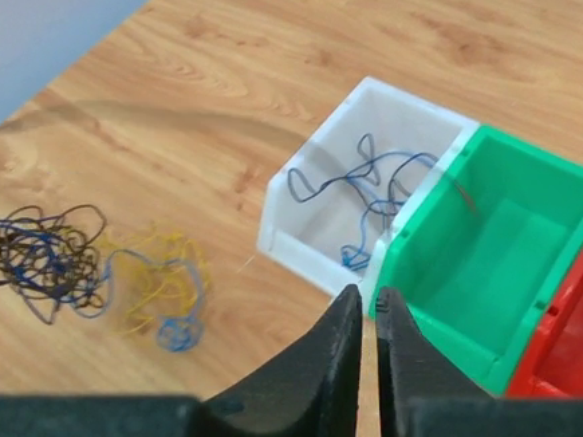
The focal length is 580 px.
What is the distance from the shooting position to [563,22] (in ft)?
1.999

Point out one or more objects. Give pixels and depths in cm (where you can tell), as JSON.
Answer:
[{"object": "white bin", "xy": [307, 256], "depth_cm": 48.4}, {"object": "red bin", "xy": [582, 378], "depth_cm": 40.6}, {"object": "green bin", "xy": [444, 310]}]

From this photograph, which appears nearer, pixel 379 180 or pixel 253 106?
pixel 379 180

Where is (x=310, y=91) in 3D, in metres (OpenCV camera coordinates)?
(0.023, -0.141, 0.648)

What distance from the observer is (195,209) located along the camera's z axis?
1.966ft

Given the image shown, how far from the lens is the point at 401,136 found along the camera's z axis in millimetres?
545

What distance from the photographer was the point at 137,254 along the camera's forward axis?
1.926ft

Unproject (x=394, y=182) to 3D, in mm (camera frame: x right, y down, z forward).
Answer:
(100, -34, 549)

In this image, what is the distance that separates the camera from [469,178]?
467 millimetres

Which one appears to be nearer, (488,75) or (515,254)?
(515,254)

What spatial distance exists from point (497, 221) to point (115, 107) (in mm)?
458

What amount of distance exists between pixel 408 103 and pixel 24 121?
0.473 meters

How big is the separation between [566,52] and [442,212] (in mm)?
279

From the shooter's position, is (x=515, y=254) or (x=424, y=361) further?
(x=515, y=254)

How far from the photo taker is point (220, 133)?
648 millimetres

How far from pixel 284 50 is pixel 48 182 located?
0.298 meters

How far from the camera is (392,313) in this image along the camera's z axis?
0.119 metres

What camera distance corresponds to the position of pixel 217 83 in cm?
69.2
